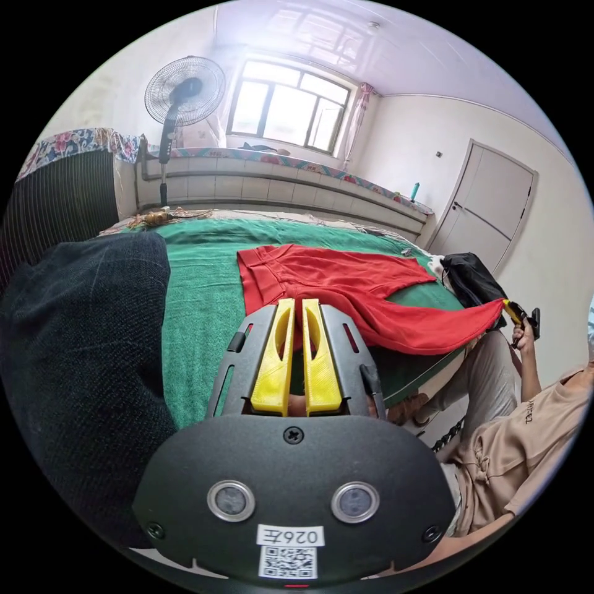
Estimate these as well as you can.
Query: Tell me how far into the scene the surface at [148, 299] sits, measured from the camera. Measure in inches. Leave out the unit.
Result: 6.5
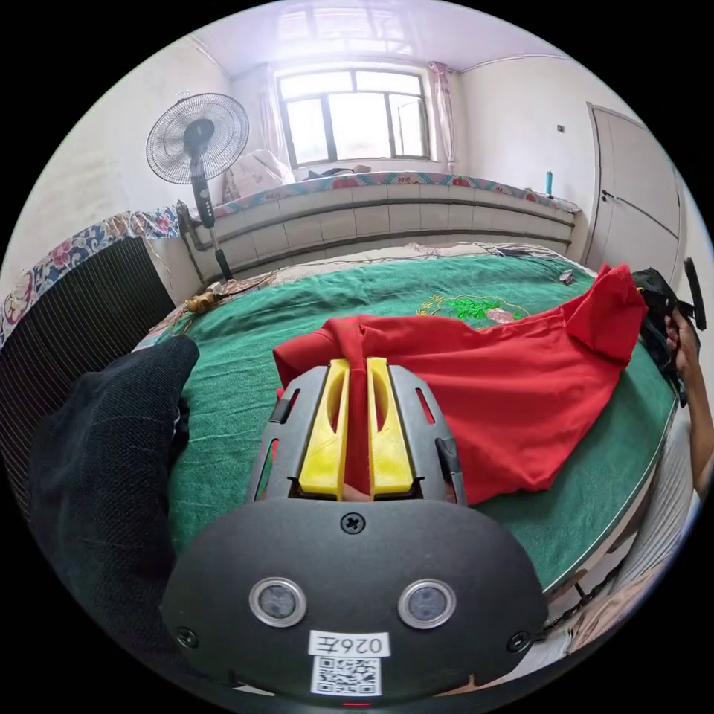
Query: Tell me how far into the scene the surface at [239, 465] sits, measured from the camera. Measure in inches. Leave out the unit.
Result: 9.0
